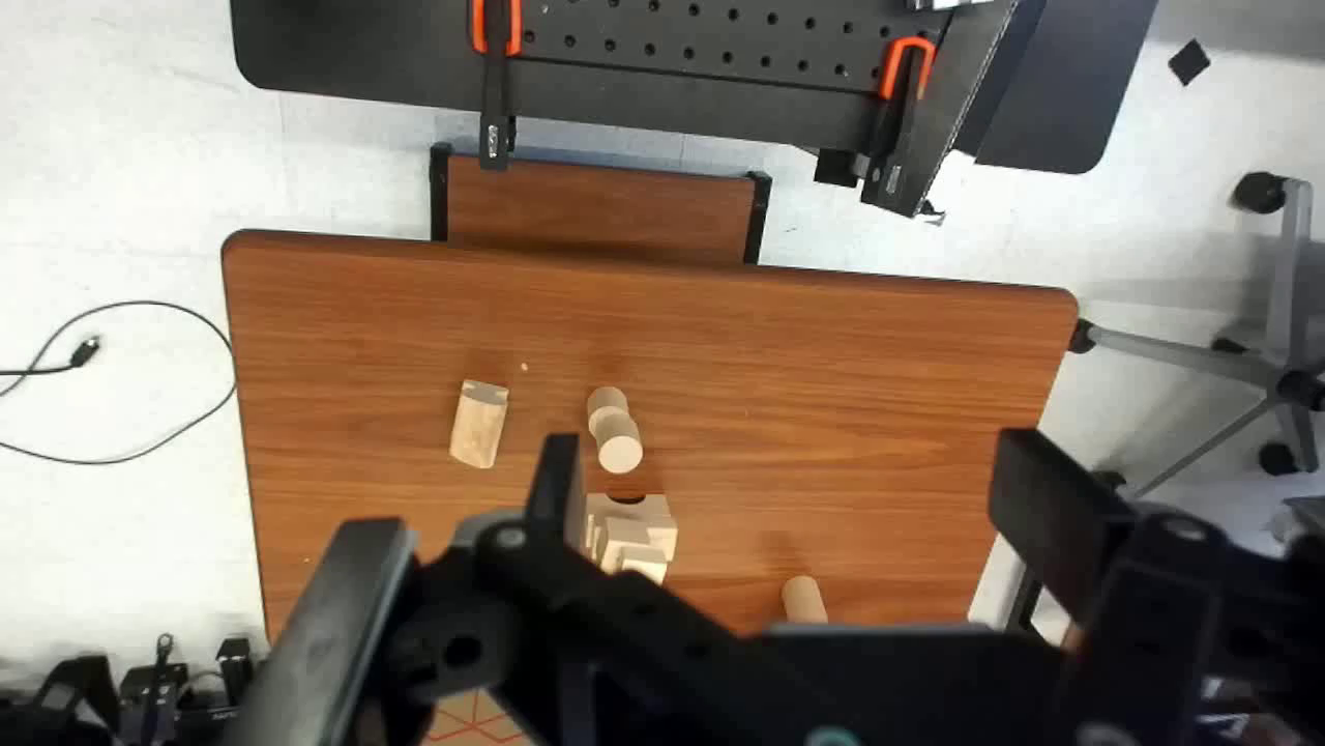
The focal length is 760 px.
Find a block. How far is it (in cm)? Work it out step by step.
Location: (480, 407)
Edge pixels: (469, 464), (487, 383)
Size in the image = √((487 - 469)² + (464 - 383)²) = 83 px
Physical size ≈ 5.8 cm
Depth = focal length × physical size / size in the image = 760 × 5.8 / 83 = 53.1 cm
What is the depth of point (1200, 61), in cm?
124.8
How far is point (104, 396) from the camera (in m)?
1.298
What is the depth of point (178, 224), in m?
1.191
